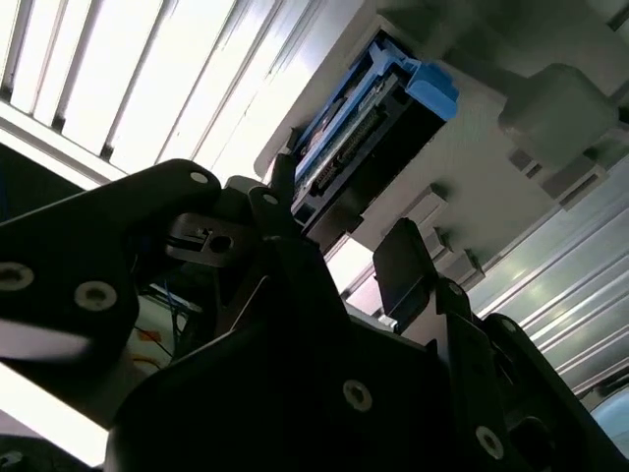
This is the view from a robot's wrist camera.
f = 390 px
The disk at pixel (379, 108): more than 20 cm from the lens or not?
No.
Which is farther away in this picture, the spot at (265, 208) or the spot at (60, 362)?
The spot at (265, 208).
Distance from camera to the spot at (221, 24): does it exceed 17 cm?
Yes.
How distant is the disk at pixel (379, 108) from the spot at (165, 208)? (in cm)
Around 7.6 cm.
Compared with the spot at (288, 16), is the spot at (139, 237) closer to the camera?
Yes.
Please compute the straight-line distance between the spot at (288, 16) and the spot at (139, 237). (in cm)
Around 21.7 cm.
